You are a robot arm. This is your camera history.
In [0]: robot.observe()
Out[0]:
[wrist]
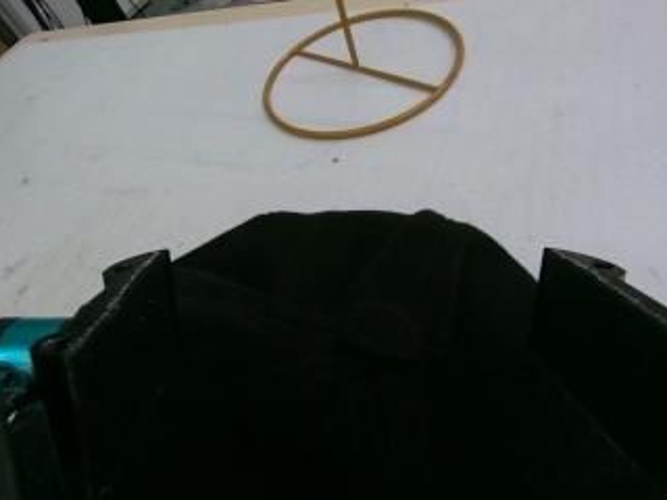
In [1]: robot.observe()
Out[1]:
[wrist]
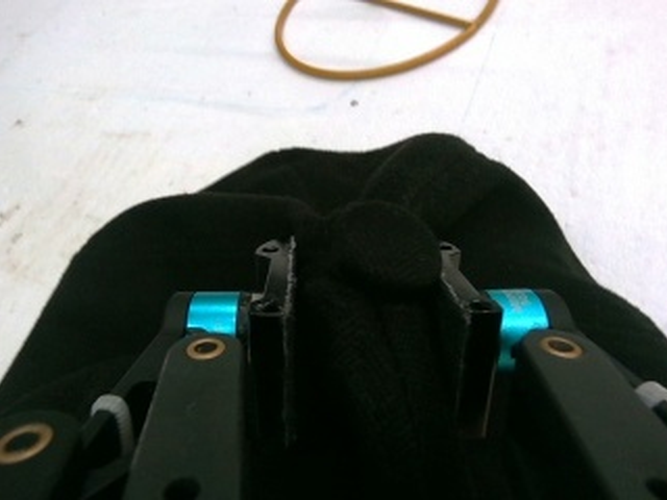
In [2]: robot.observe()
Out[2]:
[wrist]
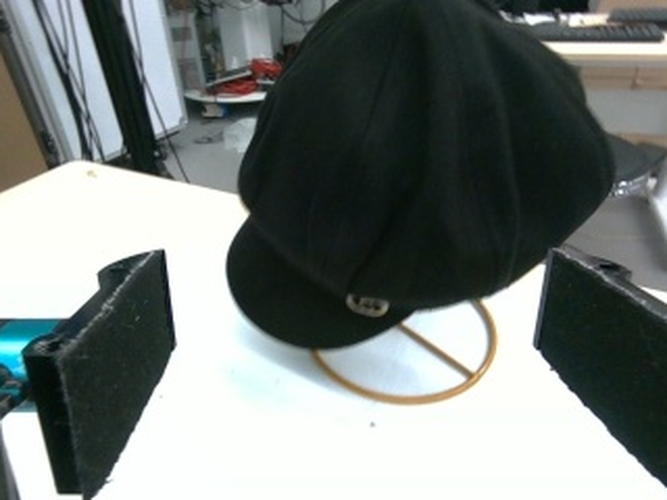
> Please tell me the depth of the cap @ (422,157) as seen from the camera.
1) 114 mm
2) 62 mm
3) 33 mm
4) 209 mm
4)
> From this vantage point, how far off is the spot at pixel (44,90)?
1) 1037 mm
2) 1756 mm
2)
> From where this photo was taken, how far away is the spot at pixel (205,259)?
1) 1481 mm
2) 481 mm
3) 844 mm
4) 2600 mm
2)
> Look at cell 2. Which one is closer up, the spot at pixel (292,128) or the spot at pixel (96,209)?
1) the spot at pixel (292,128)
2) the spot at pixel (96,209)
1)
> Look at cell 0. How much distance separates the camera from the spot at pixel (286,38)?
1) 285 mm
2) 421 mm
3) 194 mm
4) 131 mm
2)
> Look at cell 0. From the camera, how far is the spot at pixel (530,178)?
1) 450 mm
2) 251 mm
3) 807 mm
2)
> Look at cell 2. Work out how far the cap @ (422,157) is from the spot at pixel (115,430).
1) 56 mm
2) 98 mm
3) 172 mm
3)
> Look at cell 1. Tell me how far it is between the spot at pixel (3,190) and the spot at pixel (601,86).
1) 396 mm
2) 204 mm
1)
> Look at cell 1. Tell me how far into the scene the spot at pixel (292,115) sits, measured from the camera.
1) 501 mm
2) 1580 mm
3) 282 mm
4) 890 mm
3)
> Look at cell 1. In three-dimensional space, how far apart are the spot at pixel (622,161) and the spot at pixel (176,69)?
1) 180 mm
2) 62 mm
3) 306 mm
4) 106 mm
3)
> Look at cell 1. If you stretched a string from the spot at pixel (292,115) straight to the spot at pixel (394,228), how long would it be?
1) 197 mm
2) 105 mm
1)
